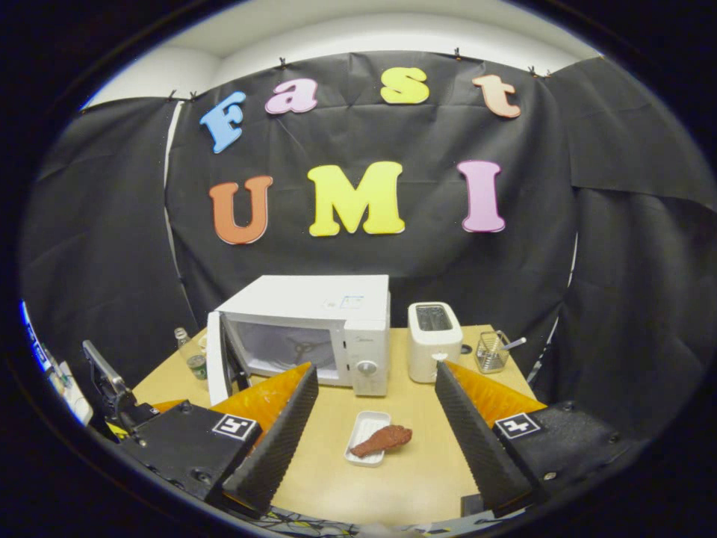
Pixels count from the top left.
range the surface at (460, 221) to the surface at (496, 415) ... 83 cm
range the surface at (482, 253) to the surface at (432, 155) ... 46 cm
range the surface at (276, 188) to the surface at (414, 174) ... 53 cm
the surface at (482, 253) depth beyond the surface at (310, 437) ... 41 cm
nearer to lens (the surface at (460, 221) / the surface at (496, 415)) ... the surface at (496, 415)
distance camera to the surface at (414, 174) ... 80 cm
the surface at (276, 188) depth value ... 85 cm
